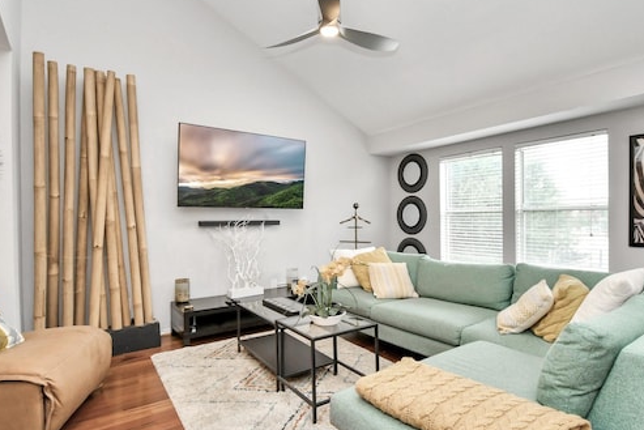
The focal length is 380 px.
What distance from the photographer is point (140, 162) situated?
386 centimetres

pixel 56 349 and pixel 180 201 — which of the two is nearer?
pixel 56 349

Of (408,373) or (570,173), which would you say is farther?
(570,173)

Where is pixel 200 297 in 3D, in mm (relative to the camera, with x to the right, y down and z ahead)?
(-1333, 908, 4265)

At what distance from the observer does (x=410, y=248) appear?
5.53 metres

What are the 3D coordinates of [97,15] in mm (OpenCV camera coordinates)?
(-2145, -1915, 3772)

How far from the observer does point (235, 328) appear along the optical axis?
13.1 feet

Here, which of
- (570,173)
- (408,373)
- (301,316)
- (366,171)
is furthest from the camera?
(366,171)

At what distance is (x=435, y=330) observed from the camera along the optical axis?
2835 mm

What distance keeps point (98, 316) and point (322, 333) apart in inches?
89.1

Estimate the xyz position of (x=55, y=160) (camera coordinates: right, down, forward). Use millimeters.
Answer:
(-2280, -471, 3387)

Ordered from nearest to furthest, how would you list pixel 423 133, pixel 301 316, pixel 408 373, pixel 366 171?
pixel 408 373 < pixel 301 316 < pixel 423 133 < pixel 366 171

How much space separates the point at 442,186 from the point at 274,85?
2.56 meters

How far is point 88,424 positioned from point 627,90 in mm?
4554

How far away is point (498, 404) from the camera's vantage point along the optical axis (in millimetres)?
1396

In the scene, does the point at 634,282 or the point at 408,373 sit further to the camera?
the point at 634,282

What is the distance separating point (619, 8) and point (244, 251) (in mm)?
4029

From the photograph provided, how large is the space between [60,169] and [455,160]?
14.2 ft

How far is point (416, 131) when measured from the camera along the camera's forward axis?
492cm

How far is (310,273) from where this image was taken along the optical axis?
502 centimetres

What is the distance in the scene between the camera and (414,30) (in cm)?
355

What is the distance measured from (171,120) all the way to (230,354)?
248cm

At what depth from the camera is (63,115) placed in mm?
3593
